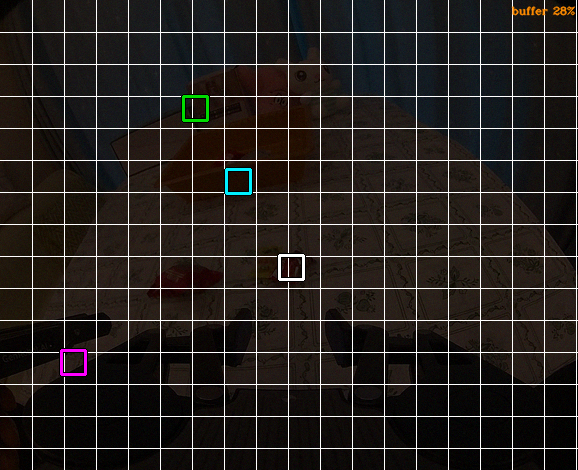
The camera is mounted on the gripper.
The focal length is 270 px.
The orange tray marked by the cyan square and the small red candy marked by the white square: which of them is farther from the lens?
the orange tray
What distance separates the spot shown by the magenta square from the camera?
~26.1 cm
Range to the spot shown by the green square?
~60.3 cm
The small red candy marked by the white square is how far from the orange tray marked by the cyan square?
~20.9 cm
